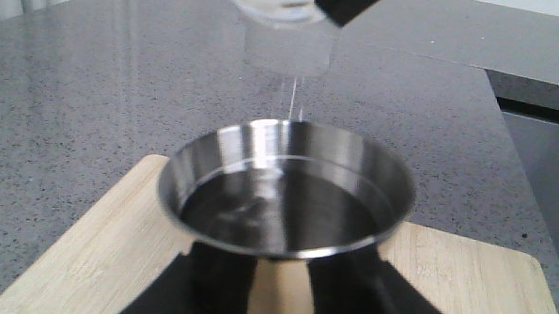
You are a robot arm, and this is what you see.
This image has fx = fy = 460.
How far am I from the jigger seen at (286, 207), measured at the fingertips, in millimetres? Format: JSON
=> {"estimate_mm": 18}
